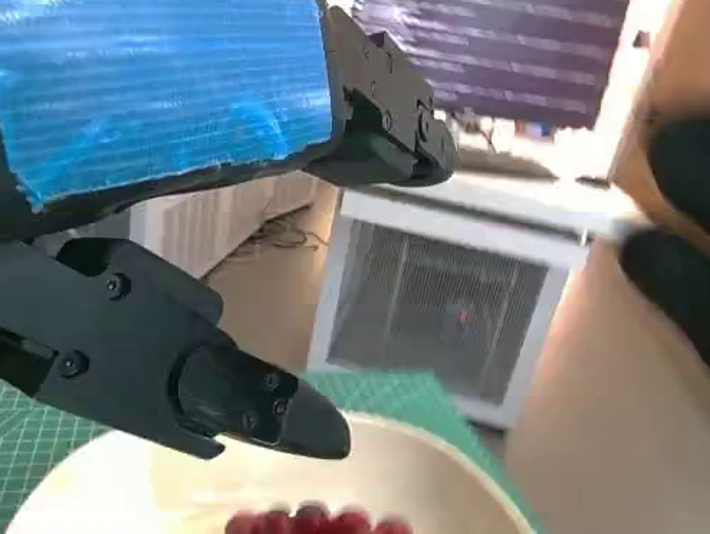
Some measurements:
distance camera to the spot at (700, 19): 373 centimeters
distance camera to the spot at (416, 415): 43 centimeters
distance camera to the spot at (571, 94): 127 centimeters
distance camera to the spot at (541, 199): 114 centimeters
distance camera to the spot at (480, 284): 156 centimeters
